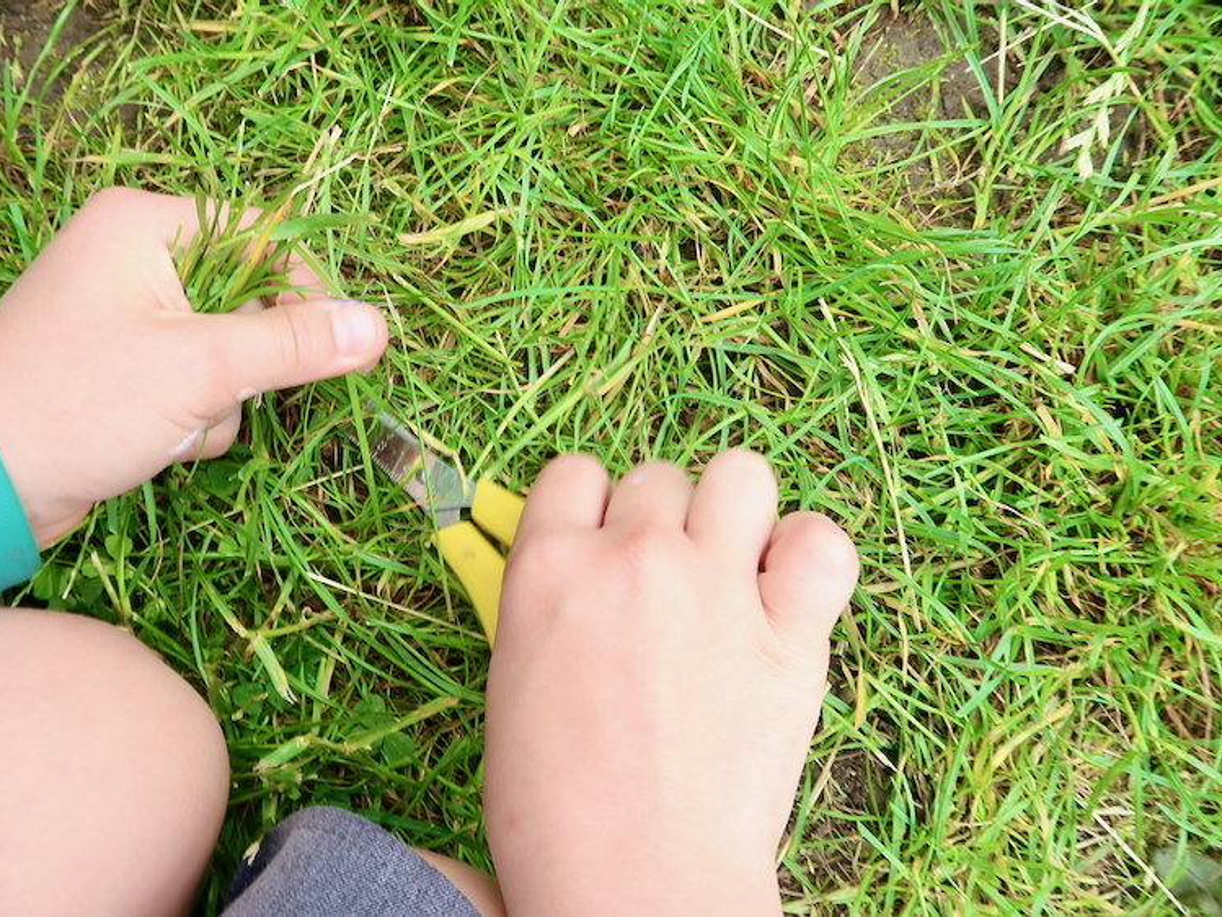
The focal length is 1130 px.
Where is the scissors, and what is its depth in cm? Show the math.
Location: (451, 511)
Edges: (380, 411), (495, 643)
Size in pixels = √((495 − 380)² + (643 − 411)²) = 259 px
Real size ≈ 6.2 cm
Distance from the camera = focal length × real size / size in pixels = 1130 × 6.2 / 259 = 27.1 cm
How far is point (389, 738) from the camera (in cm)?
26.7
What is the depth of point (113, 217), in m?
0.244
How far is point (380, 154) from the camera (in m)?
0.281
